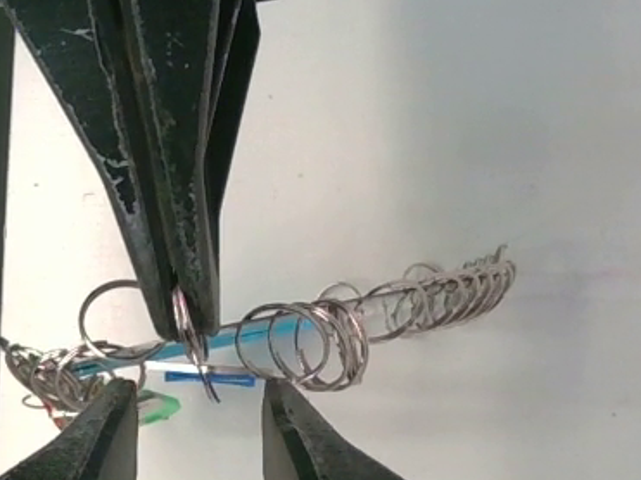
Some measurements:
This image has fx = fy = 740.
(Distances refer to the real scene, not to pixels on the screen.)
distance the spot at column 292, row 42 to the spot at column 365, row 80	3.7 centimeters.
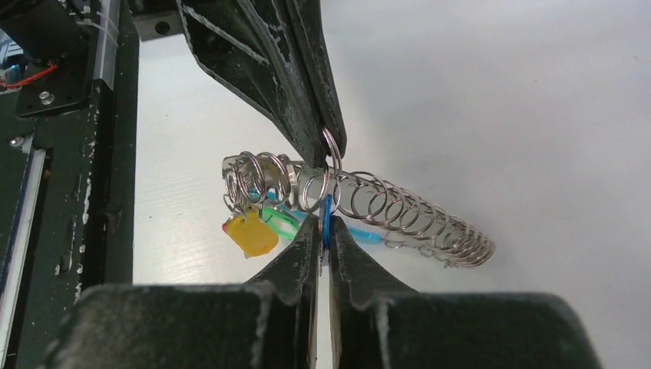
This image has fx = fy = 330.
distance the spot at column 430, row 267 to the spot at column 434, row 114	15.5 centimeters.
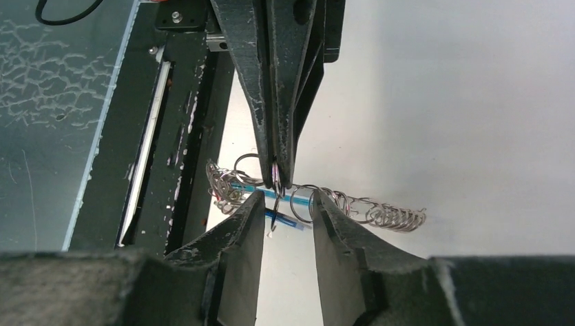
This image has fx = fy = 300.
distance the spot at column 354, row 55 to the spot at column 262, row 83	25.2 centimeters.
